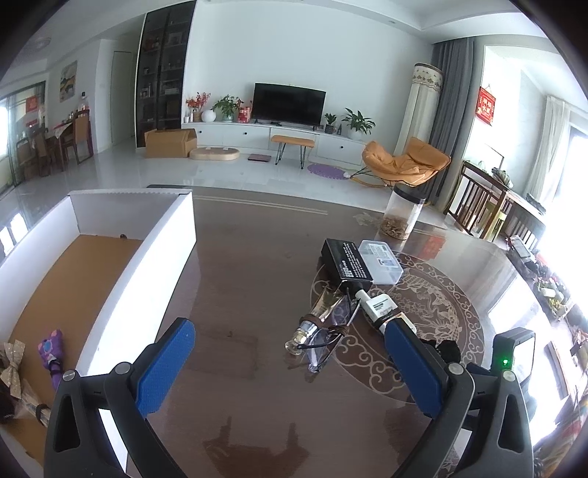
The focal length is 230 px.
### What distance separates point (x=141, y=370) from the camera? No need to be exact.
The distance between the camera and point (x=141, y=370) comes out to 63 millimetres.

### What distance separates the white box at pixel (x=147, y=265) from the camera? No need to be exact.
The distance between the camera and the white box at pixel (x=147, y=265) comes out to 217 millimetres.

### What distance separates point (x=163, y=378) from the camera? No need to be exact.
The distance between the camera and point (x=163, y=378) comes out to 73 millimetres.

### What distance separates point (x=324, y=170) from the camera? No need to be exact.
The distance between the camera and point (x=324, y=170) comes out to 2557 millimetres.

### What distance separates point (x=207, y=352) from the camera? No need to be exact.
The distance between the camera and point (x=207, y=352) comes out to 247 millimetres.

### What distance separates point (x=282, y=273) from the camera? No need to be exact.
The distance between the camera and point (x=282, y=273) comes out to 375 millimetres.

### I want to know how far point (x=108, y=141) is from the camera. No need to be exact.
From the lens, point (x=108, y=141) is about 2602 millimetres away.

